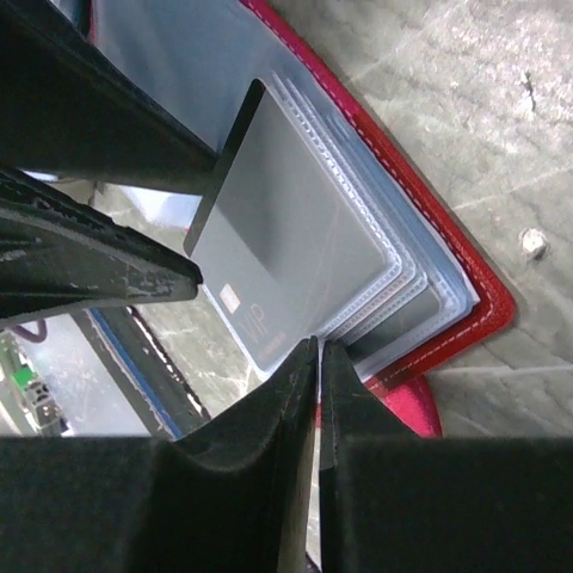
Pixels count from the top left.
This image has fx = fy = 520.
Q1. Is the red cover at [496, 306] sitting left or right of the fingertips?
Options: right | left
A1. right

